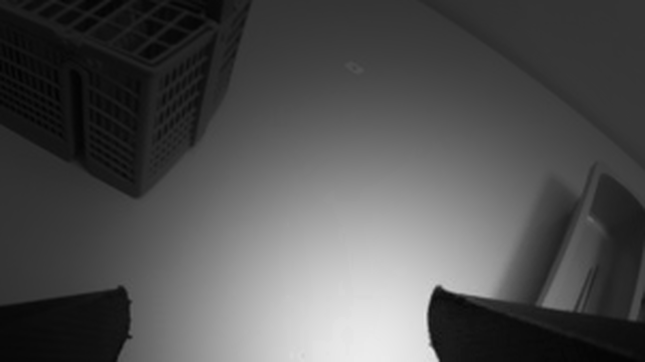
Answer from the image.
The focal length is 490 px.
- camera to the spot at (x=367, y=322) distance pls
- 0.32 meters
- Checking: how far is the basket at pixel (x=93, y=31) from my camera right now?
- 0.25 meters
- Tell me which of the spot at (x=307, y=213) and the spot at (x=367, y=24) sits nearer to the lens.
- the spot at (x=307, y=213)
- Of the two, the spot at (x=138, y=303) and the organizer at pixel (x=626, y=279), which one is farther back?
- the organizer at pixel (x=626, y=279)
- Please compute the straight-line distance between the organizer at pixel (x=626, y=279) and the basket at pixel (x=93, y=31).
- 0.47 meters
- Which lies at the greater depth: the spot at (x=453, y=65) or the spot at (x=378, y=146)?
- the spot at (x=453, y=65)
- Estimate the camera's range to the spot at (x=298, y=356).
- 0.29 meters
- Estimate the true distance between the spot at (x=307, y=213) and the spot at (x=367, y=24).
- 0.33 meters
